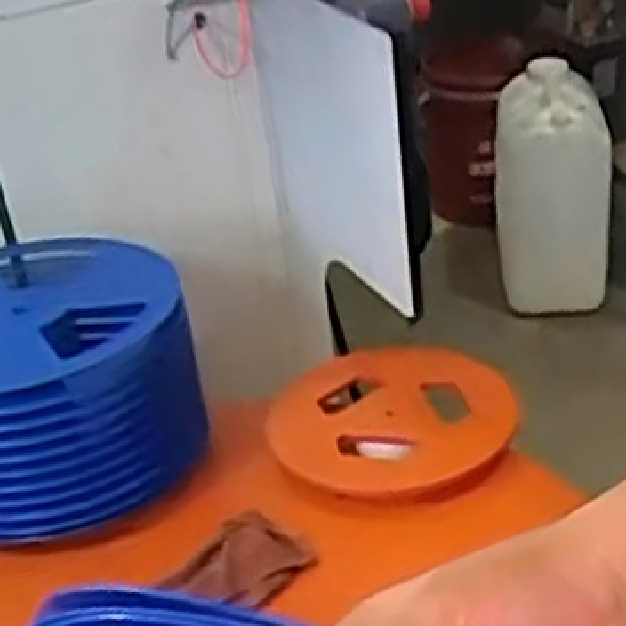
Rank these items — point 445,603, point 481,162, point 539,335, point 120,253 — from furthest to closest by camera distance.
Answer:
point 481,162, point 539,335, point 120,253, point 445,603

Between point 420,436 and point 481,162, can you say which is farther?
point 481,162

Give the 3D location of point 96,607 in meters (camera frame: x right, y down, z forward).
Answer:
(-0.075, 0.103, 0.421)

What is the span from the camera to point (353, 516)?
47.18 inches

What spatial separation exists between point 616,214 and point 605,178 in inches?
3.94

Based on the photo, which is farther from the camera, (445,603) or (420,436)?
(420,436)

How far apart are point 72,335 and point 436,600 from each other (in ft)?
3.015

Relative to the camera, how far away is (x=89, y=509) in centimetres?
124.3

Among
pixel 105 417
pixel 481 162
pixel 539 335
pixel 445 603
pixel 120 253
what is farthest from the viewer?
pixel 481 162

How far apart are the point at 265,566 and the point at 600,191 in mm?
1534

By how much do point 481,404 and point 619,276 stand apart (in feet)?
3.822

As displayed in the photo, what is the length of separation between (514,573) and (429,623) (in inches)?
1.20

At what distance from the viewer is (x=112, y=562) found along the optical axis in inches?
49.31

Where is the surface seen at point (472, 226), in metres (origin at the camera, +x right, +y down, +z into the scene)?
(0.377, -0.203, 2.879)

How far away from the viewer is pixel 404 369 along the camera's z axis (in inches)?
54.75

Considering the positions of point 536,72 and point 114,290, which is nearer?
point 114,290

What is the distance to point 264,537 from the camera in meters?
1.187

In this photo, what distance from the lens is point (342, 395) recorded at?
4.519 ft

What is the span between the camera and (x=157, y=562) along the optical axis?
1262 mm

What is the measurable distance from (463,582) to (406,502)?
0.877 meters

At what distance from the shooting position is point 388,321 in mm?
1636

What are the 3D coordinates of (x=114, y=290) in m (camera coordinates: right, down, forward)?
(-0.210, -0.022, 1.314)

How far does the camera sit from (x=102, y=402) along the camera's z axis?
1199mm
